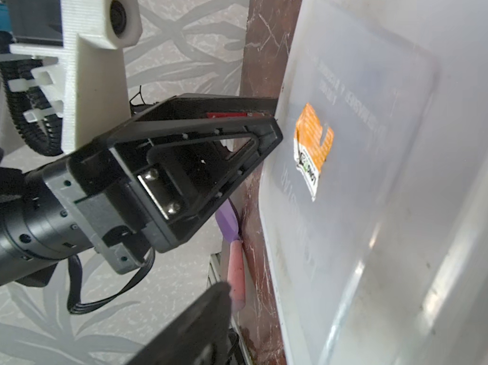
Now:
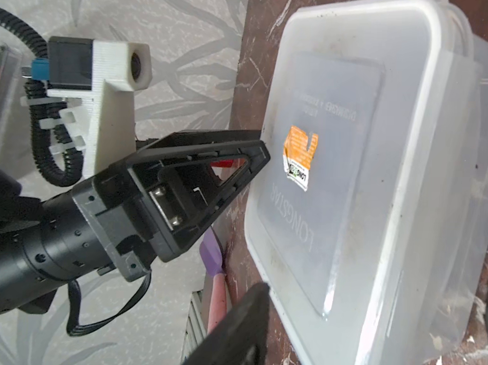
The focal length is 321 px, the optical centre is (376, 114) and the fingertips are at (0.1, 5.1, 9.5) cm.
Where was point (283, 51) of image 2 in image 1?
out of view
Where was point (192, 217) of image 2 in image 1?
[191, 203]
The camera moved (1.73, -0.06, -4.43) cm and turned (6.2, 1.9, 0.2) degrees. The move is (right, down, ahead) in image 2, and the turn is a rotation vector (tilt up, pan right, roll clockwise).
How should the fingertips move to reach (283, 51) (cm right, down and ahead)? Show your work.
Match in image 1: out of view, so can't triangulate
Depth by eye ≈ 24.5 cm
Right of the camera ≈ -7.1 cm
Down from the camera ≈ -4.5 cm
Offset = (right, down, depth) - fingertips = (-7.1, -4.5, 24.5) - (0.1, 5.1, 9.5) = (-7.2, -9.6, 15.0) cm
Between the fingers? no
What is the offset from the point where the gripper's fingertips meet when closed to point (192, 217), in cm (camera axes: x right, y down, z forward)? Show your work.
Match in image 1: (191, 203)
Lens distortion: small, but non-square pixels can throw off triangulation
Depth by eye ≈ 21.2 cm
Right of the camera ≈ -12.2 cm
Down from the camera ≈ 6.3 cm
Offset = (right, down, depth) - fingertips = (-12.2, 6.3, 21.2) - (0.1, 5.1, 9.5) = (-12.3, 1.2, 11.7) cm
Between the fingers? no
